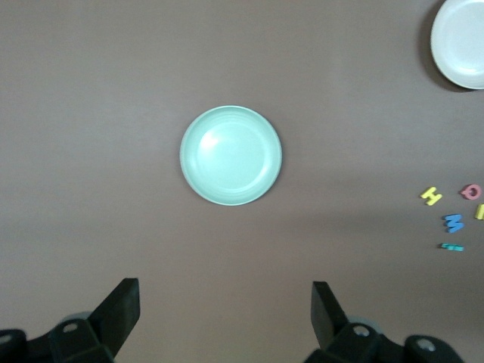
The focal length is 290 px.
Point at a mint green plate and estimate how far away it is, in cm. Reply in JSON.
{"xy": [231, 151], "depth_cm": 60.7}
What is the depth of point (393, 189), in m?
0.622
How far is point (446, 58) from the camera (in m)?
0.579
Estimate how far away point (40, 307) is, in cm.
65.4
